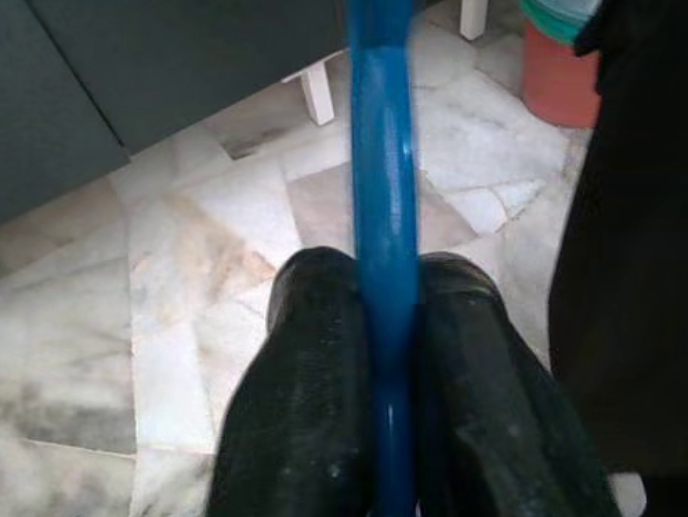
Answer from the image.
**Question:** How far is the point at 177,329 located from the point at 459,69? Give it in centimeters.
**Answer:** 71.8 centimeters

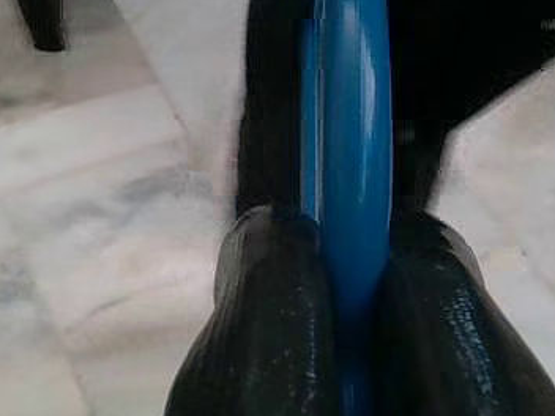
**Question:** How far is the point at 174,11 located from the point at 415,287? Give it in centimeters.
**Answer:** 104.1 centimeters

